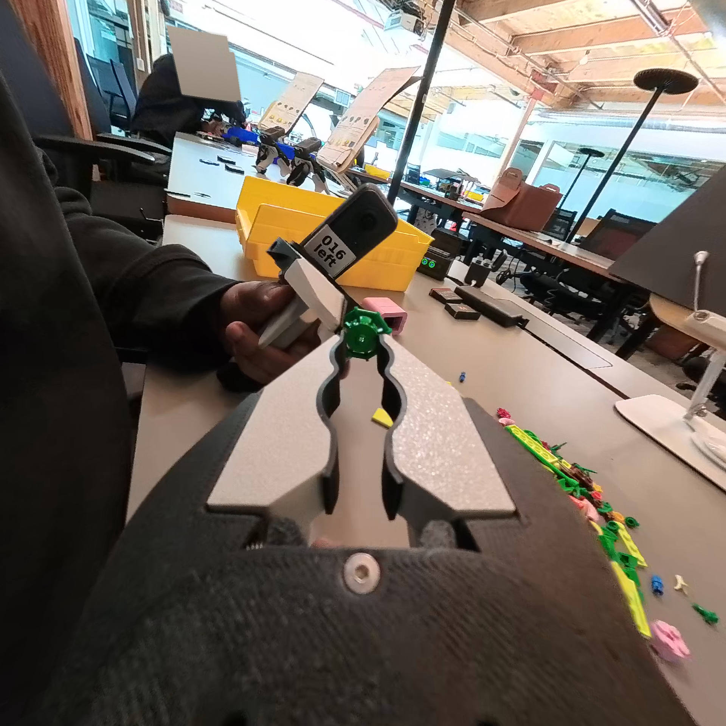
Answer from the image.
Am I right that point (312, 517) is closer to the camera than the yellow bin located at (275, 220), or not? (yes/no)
yes
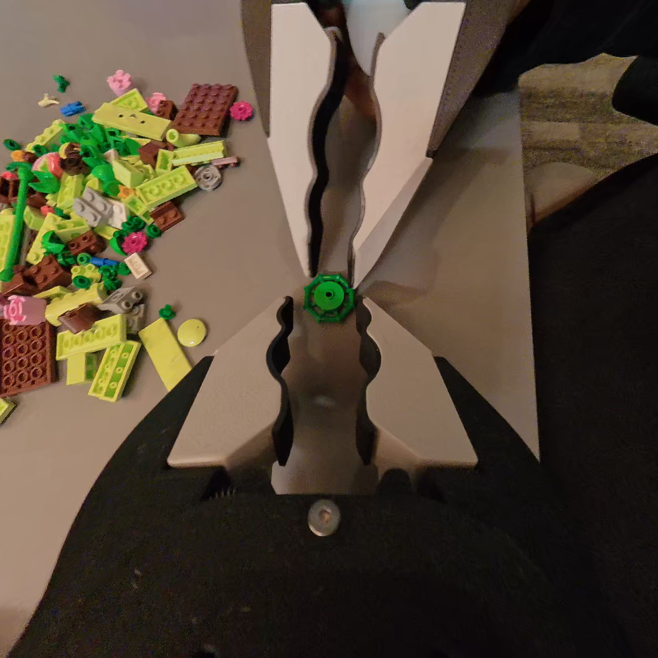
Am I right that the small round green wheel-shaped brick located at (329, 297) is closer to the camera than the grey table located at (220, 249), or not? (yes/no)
yes
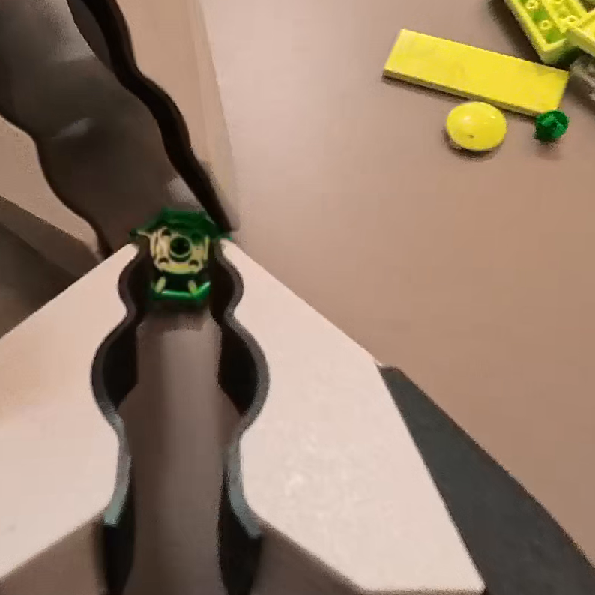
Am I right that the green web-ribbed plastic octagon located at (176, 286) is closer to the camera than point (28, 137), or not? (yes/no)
no
